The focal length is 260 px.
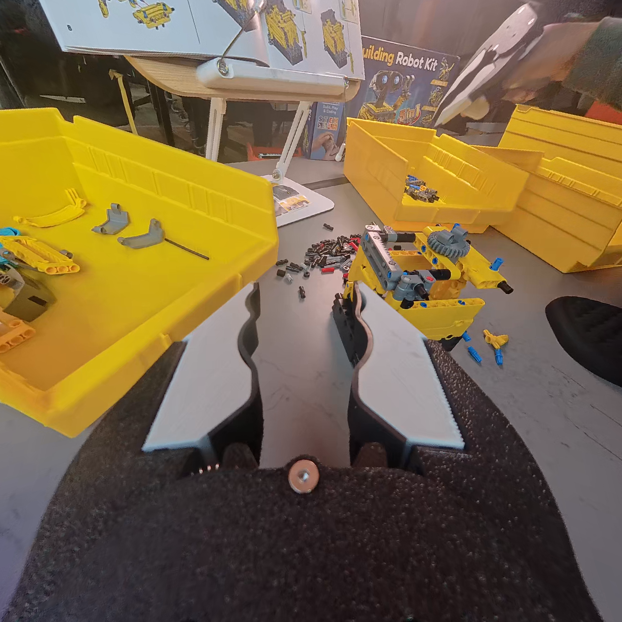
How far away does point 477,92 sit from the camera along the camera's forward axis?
0.397 metres

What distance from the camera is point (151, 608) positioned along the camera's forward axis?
0.037 meters

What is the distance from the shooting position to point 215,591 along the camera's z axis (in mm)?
39

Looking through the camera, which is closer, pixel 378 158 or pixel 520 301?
pixel 520 301

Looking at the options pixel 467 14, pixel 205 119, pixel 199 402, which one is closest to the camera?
pixel 199 402

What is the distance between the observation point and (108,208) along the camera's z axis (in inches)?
13.06

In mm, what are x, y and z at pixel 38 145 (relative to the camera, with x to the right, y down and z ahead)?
(-295, -179, 282)

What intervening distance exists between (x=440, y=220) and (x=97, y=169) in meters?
0.461

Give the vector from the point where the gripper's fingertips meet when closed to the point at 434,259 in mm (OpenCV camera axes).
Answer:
(89, -23, 37)

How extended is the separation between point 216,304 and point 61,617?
0.179 meters

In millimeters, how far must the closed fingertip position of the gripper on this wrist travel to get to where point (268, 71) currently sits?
261

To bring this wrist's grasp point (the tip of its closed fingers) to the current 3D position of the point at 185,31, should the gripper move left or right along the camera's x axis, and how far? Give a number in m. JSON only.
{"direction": "left", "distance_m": 0.104}

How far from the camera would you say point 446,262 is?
7.14 inches

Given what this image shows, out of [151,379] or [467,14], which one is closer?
[151,379]

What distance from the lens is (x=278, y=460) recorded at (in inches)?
6.56

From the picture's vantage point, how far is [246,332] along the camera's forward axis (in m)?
0.098

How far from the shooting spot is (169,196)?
0.281m

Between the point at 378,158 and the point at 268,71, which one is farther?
the point at 378,158

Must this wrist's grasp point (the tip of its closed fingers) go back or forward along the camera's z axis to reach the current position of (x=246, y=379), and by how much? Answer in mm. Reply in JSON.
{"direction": "back", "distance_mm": 75}

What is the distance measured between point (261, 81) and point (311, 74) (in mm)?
77

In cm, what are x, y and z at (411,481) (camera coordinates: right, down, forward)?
(2.0, 3.4, 5.1)

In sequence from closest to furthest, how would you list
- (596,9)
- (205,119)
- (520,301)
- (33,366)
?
(33,366) < (520,301) < (596,9) < (205,119)

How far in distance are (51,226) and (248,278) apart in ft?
0.852

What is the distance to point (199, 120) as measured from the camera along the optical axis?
1.747 m

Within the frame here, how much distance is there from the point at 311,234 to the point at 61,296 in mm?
284

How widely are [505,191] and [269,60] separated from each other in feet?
1.306

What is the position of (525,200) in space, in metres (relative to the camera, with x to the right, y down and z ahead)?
(0.350, -0.180, 0.425)
